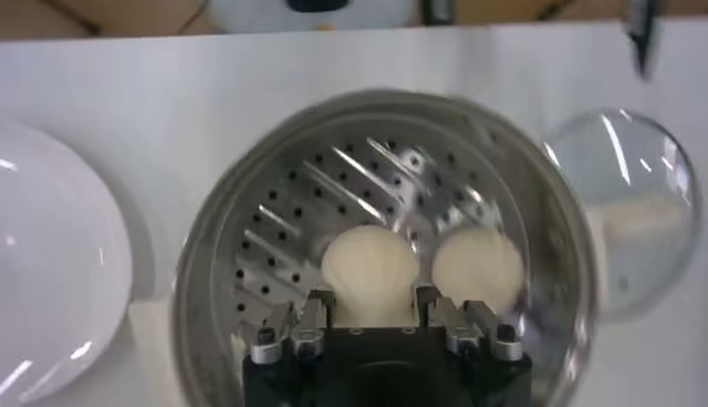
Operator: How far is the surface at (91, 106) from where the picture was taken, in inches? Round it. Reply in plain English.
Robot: From where the picture was taken, the surface at (91, 106) is about 16 in away.
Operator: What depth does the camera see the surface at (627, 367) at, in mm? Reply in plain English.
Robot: From the lens, the surface at (627, 367) is about 541 mm away.
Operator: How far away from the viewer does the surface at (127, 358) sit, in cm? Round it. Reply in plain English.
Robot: From where the picture was taken, the surface at (127, 358) is about 43 cm away.
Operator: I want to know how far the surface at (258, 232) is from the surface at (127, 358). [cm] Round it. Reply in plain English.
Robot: The distance separating the surface at (258, 232) and the surface at (127, 358) is roughly 28 cm.
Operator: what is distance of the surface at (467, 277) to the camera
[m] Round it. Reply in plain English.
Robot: The surface at (467, 277) sits 0.28 m from the camera.
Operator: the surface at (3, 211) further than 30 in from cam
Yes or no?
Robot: no
